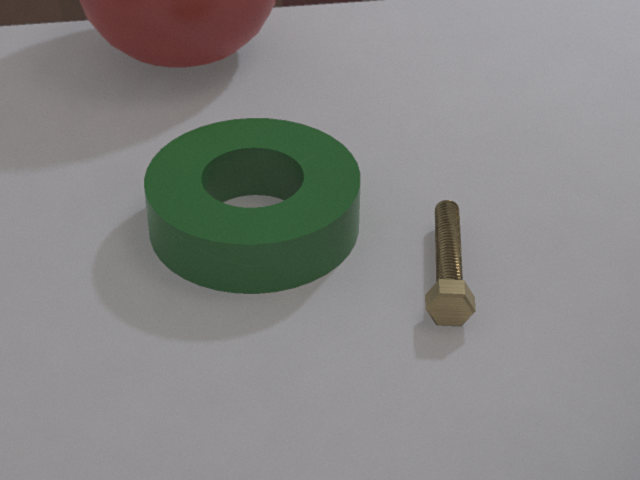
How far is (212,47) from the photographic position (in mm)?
421

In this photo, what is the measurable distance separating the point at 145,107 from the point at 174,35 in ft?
0.099

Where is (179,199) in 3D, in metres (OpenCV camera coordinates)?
(-0.043, -0.012, 0.350)

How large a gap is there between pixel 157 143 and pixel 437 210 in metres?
0.107

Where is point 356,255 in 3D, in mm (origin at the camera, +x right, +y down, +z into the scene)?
(11, 5, 359)

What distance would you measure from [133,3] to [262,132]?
7.2cm

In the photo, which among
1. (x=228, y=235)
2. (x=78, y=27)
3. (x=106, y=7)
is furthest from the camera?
(x=78, y=27)

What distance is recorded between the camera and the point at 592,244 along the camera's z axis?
0.364 m

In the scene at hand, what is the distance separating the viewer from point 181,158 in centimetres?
36.7

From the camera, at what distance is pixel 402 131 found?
0.414 metres

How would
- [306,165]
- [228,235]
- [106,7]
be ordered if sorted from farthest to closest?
[106,7] > [306,165] > [228,235]

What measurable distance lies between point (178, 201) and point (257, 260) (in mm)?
32

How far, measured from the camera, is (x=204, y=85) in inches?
17.24

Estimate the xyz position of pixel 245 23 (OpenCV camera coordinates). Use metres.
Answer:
(-0.027, -0.079, 0.421)

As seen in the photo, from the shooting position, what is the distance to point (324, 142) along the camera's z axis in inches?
14.73

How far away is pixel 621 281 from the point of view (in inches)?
13.79

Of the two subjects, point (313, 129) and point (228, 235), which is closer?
point (228, 235)

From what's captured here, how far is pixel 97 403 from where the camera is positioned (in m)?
0.310

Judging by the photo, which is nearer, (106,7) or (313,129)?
(313,129)

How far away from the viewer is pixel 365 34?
470 millimetres

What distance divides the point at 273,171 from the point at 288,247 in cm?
4.7

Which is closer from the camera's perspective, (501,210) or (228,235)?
(228,235)

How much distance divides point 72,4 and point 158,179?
1.375 m
